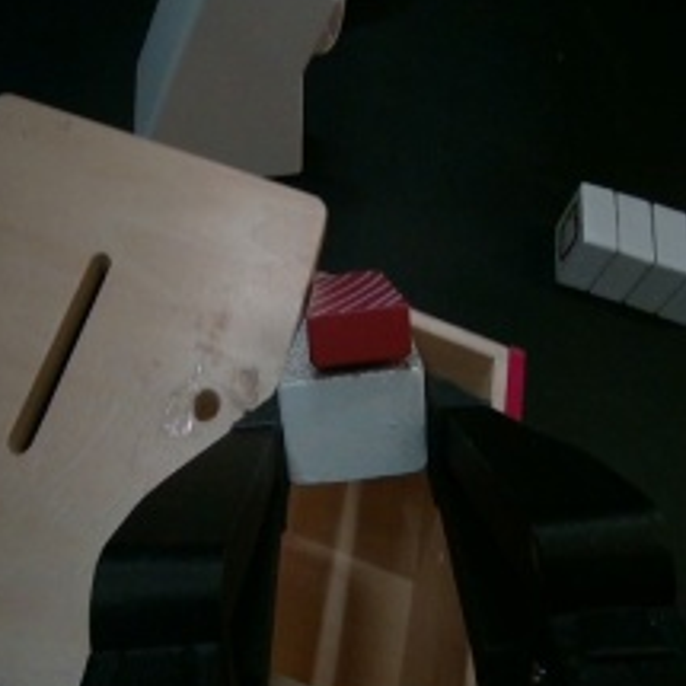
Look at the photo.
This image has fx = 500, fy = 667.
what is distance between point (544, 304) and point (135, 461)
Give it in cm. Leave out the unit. 26.5
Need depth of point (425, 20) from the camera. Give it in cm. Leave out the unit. 41.7
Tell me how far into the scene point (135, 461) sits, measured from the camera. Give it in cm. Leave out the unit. 16.8
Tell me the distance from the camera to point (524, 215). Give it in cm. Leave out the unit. 35.4
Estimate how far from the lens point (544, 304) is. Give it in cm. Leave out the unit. 33.1
